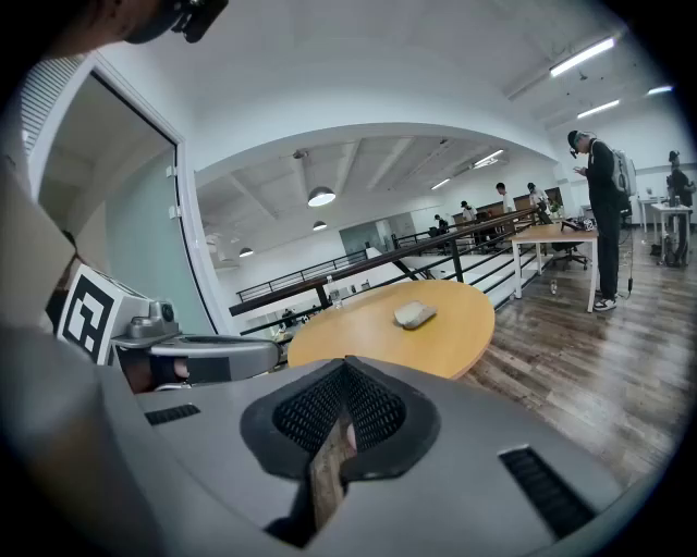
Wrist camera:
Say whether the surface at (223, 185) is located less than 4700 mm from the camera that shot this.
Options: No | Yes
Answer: Yes
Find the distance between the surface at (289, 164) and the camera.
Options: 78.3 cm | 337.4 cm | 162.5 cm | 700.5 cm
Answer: 337.4 cm
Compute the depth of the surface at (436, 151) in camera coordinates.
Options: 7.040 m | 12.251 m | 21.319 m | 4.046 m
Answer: 4.046 m
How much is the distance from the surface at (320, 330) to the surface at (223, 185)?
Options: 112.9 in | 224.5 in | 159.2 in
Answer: 159.2 in
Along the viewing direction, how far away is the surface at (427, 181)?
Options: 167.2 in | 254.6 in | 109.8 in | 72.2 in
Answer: 254.6 in
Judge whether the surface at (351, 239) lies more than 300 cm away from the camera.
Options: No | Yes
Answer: Yes
